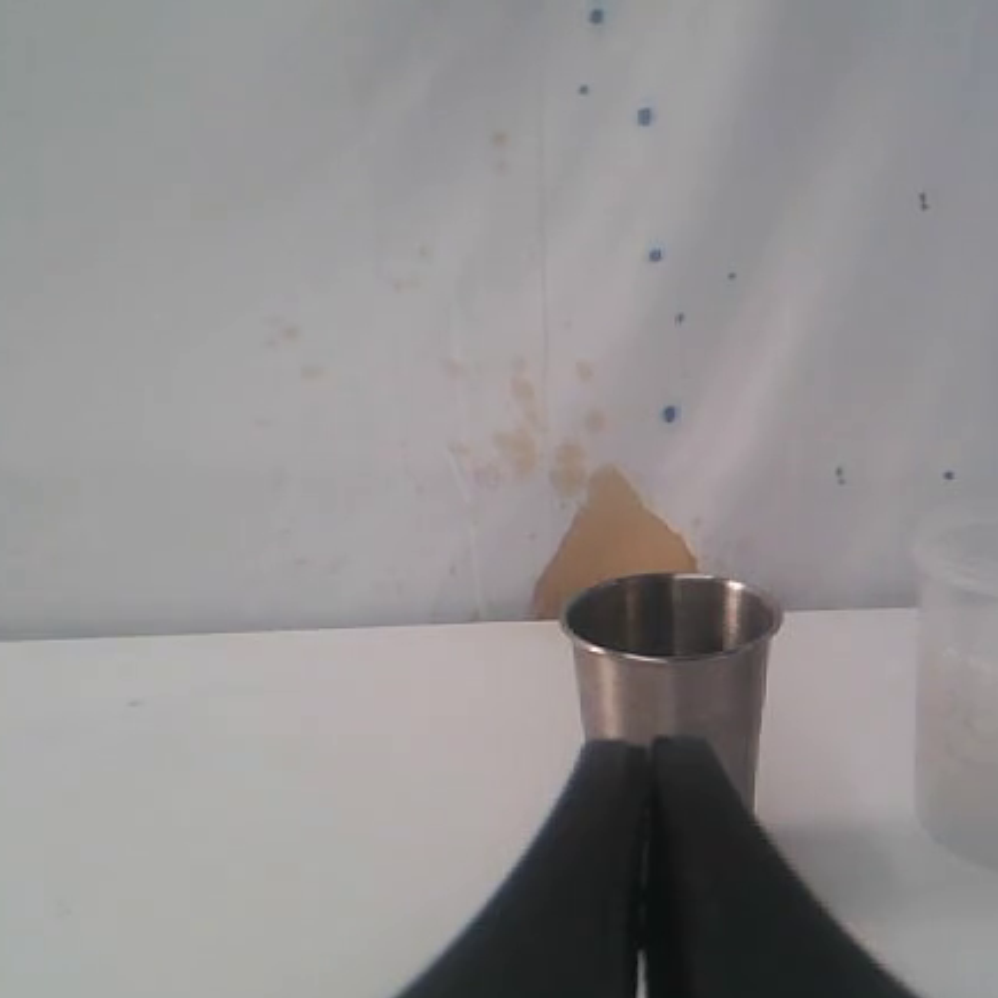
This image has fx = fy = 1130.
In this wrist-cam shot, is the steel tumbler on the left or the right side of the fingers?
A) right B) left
A
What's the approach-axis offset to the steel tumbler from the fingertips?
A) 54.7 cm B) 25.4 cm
B
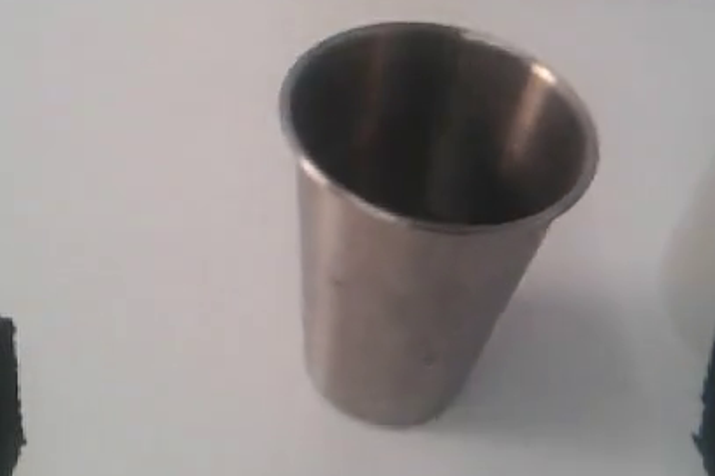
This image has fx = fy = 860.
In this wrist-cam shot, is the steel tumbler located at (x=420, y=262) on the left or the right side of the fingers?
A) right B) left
A
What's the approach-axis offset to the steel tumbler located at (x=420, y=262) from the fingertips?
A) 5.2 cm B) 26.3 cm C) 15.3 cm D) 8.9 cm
D
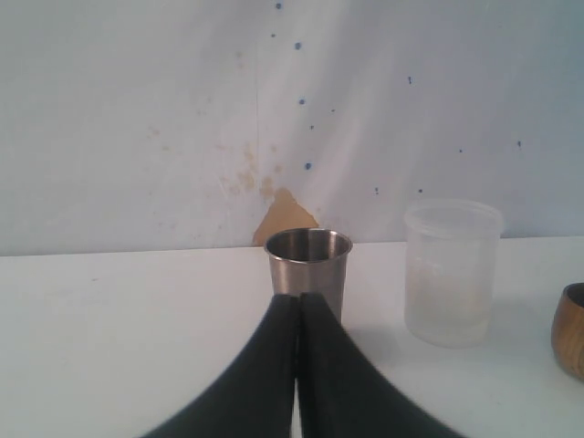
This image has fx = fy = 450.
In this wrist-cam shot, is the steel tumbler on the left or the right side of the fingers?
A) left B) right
B
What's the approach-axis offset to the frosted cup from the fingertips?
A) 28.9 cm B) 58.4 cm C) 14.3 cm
A
